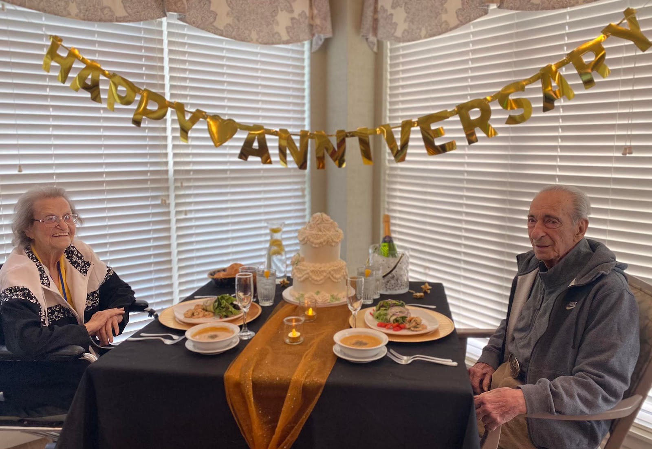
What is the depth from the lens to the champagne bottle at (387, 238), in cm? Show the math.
Edges: (388, 214), (388, 256)
Physical span across the line of sight ≈ 19.9 cm
Apparent span = 256 − 214 = 42 px
Focal length ≈ 450 px
Distance from the camera = focal length × physical span ÷ apparent span = 450 × 19.9 ÷ 42 = 213.2 cm
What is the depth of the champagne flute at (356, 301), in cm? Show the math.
Edges: (355, 276), (355, 327)
Physical span across the line of sight ≈ 17.9 cm
Apparent span = 327 − 276 = 51 px
Distance from the camera = focal length × physical span ÷ apparent span = 450 × 17.9 ÷ 51 = 157.9 cm
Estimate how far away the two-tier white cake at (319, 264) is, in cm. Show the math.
Edges: (317, 212), (321, 304)
Physical span across the line of sight ≈ 37.6 cm
Apparent span = √((321 − 317)² + (304 − 212)²) = 92 px
Distance from the camera = focal length × physical span ÷ apparent span = 450 × 37.6 ÷ 92 = 183.9 cm
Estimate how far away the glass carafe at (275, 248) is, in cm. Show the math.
Edges: (277, 222), (277, 281)
Physical span across the line of sight ≈ 28.2 cm
Apparent span = 281 − 222 = 59 px
Distance from the camera = focal length × physical span ÷ apparent span = 450 × 28.2 ÷ 59 = 215.1 cm
